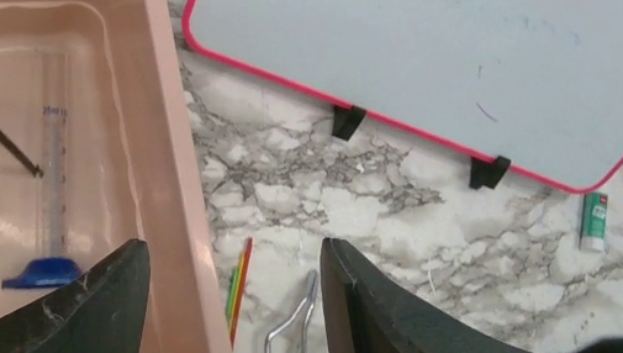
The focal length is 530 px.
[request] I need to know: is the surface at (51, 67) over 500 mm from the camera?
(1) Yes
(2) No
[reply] (2)
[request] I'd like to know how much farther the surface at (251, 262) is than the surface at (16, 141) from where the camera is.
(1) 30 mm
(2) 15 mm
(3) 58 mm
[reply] (3)
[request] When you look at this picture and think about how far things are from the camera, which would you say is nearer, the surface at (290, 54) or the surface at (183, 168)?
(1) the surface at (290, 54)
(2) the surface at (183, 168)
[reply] (2)
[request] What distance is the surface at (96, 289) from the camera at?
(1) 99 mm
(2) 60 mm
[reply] (1)
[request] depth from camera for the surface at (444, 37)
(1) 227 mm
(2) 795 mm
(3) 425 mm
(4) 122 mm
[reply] (3)
